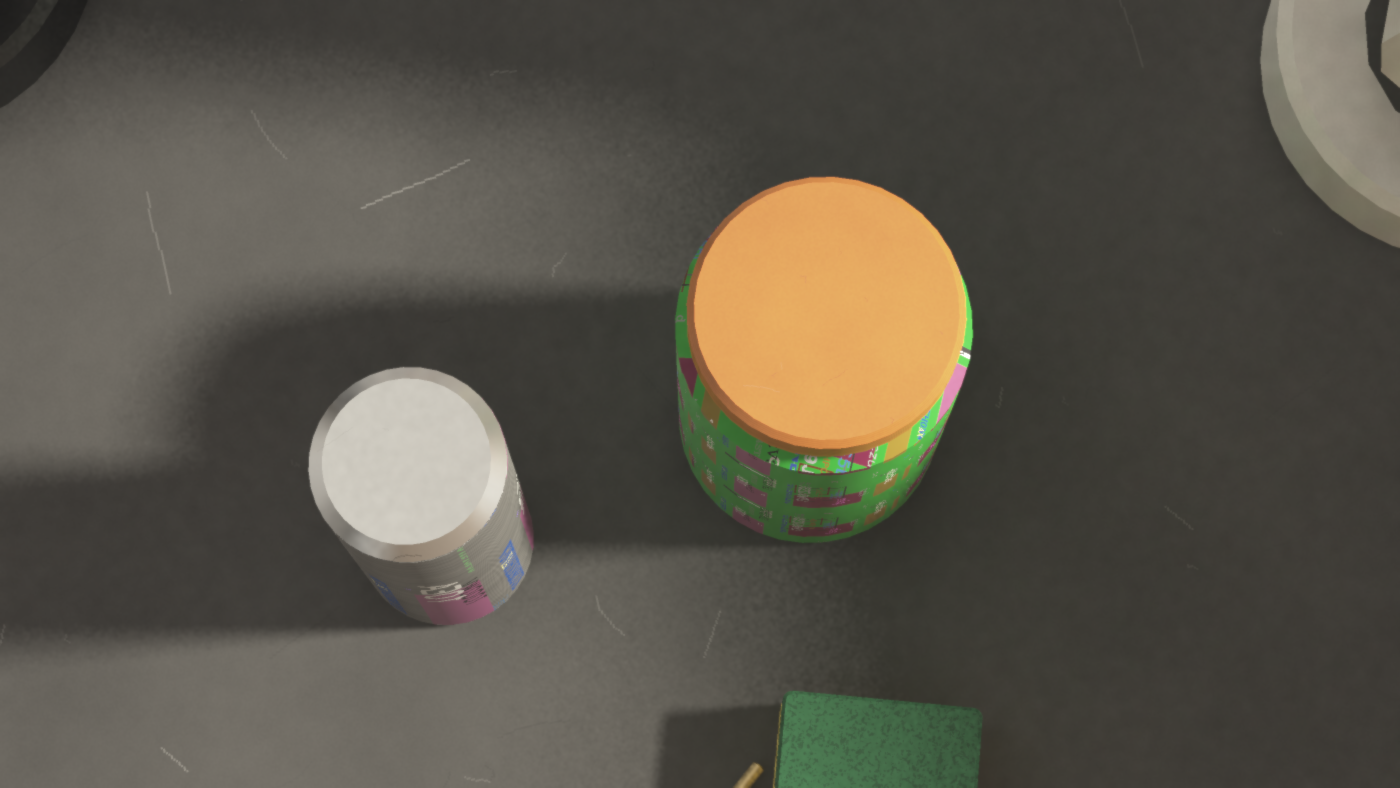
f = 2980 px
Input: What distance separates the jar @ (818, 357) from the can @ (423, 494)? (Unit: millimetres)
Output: 111 mm
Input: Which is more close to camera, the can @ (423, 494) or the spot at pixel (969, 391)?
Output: the can @ (423, 494)
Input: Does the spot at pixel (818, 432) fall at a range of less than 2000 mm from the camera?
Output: yes
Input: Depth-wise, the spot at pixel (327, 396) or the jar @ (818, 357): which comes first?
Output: the jar @ (818, 357)
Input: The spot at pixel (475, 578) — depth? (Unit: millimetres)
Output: 845 mm
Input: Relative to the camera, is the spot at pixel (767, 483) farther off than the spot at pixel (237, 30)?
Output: no
